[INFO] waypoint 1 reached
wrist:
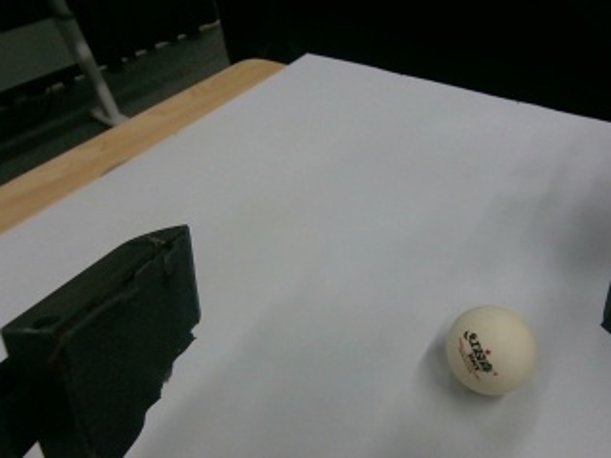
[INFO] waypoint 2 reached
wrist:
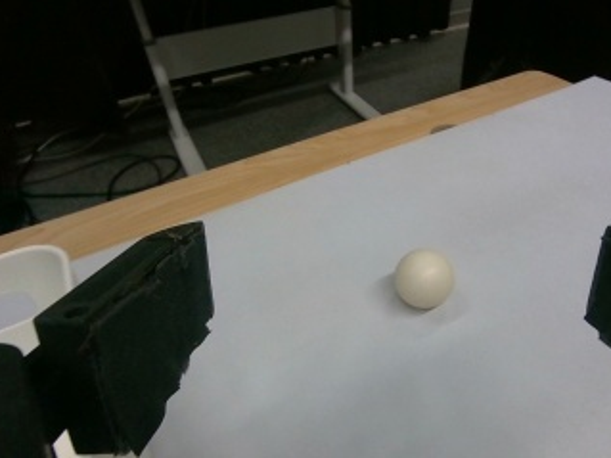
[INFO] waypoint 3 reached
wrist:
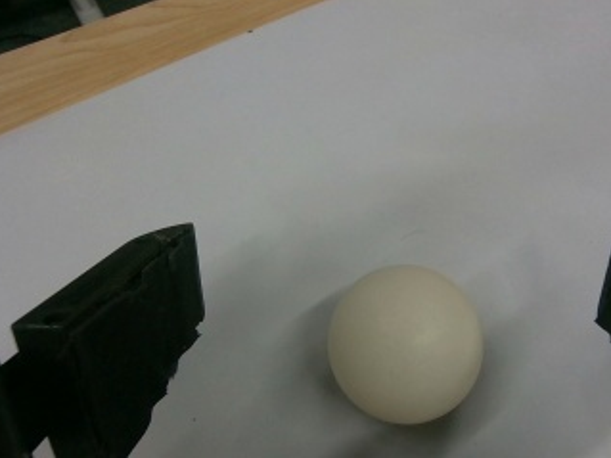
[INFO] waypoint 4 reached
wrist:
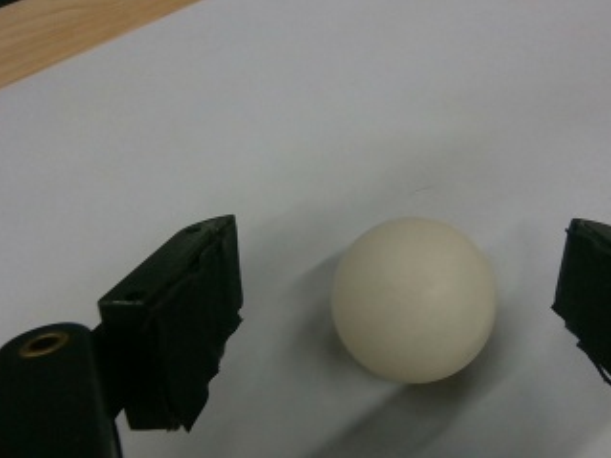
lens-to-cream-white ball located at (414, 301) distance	3.4 in
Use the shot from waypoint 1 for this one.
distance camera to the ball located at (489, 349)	6.9 in
